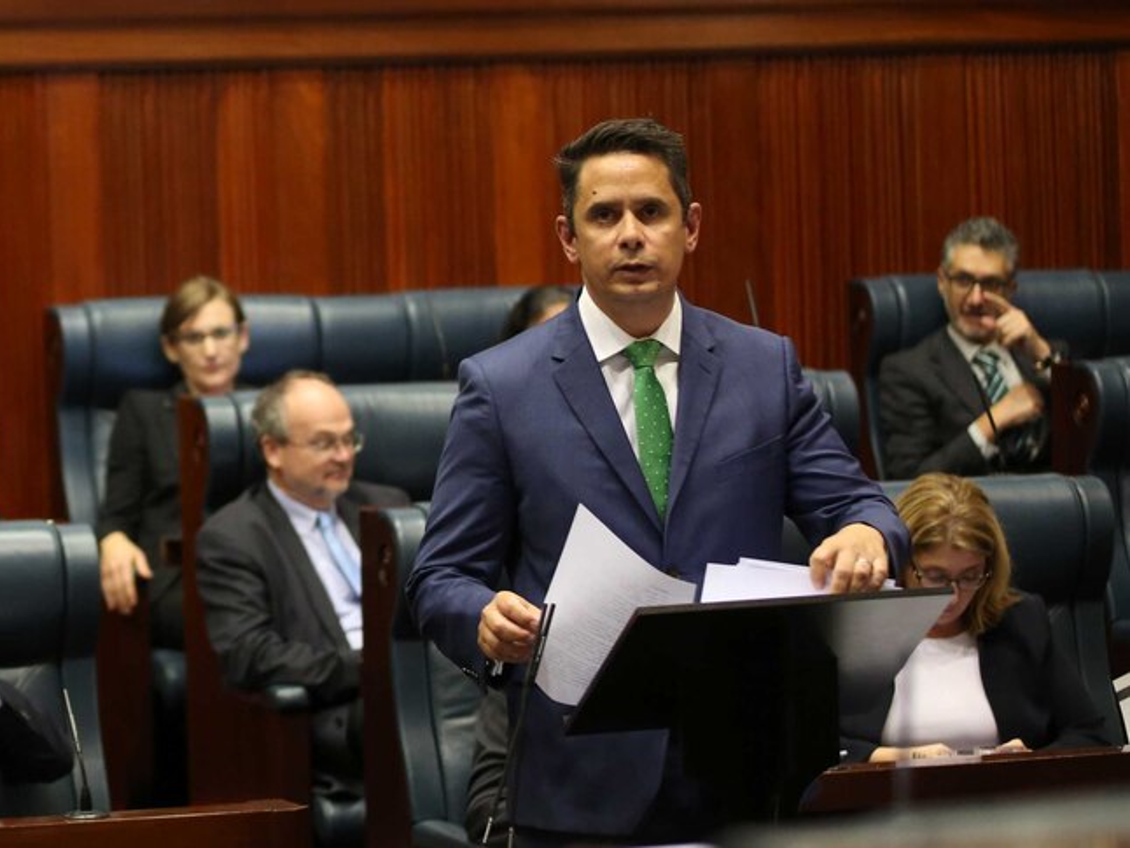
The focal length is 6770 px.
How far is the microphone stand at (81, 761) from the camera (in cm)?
923.1
